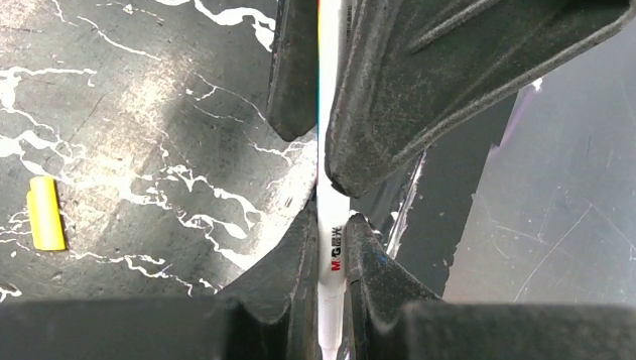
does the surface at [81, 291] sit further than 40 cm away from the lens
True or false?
false
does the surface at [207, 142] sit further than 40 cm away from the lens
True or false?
false
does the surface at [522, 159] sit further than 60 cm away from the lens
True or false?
false
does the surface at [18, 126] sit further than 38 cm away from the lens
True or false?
false
